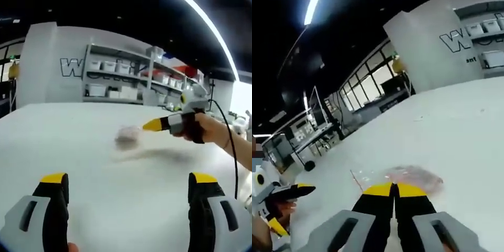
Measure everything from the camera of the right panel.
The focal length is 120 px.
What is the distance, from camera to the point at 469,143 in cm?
18.3

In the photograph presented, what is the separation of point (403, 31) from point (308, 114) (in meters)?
5.773

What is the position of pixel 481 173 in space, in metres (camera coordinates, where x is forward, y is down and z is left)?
(0.113, 0.072, -0.153)

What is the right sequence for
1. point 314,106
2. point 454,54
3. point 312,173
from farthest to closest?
1. point 454,54
2. point 314,106
3. point 312,173

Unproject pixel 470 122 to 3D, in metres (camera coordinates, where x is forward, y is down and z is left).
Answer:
(0.238, -0.012, -0.243)

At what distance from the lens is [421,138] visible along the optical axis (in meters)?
0.303

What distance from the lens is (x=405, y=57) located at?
236.2cm

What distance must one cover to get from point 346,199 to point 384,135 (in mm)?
292

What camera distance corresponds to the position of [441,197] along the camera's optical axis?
12.6 centimetres

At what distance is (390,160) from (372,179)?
0.071 meters

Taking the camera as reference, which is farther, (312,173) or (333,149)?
(333,149)

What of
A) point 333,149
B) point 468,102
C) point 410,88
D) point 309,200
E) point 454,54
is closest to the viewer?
point 309,200

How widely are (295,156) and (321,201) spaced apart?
12.402 feet

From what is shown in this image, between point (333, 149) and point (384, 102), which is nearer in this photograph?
point (333, 149)

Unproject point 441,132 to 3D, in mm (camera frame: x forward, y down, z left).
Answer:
(276, 17, -168)

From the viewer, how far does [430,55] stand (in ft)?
6.605

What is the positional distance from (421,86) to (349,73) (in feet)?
12.161

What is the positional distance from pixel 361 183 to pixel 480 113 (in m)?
0.374

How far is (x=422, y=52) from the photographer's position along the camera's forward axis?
2083 millimetres

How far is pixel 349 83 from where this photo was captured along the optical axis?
17.858 feet

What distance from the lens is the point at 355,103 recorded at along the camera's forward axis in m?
5.825

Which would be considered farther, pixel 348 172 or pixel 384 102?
pixel 384 102

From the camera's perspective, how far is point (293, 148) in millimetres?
2834
